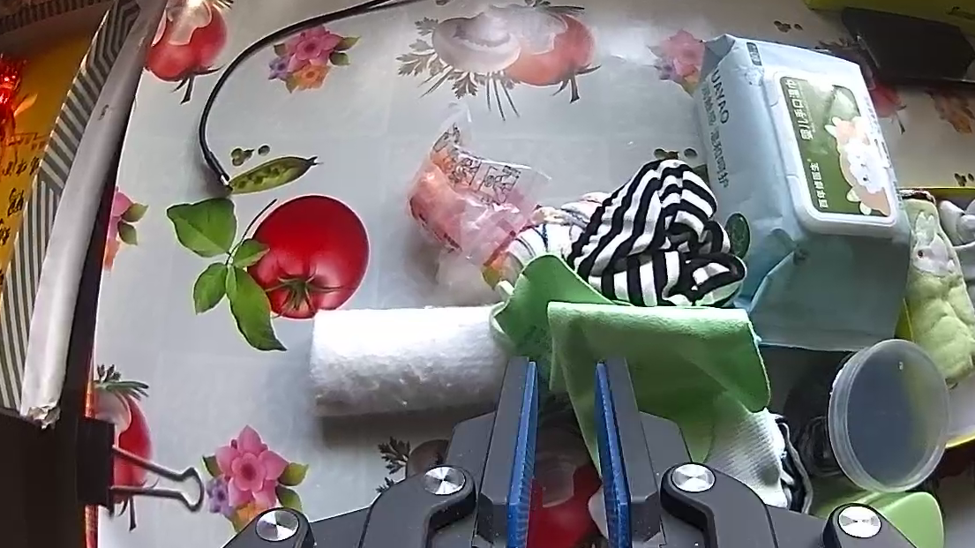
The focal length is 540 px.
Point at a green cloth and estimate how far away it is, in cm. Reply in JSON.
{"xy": [693, 359], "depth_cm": 19.4}
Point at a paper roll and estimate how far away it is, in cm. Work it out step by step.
Location: (370, 359)
Endpoints: (409, 309), (411, 411)
Span in the image = √((411 − 409)² + (411 − 309)²) = 102 px
Actual span ≈ 4.6 cm
Depth = focal length × actual span ÷ span in the image = 540 × 4.6 ÷ 102 = 24.4 cm
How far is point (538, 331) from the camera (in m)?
0.220
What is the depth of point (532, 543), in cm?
22.1
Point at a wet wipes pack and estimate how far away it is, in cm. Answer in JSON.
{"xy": [796, 152], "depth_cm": 23.8}
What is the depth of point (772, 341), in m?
0.241
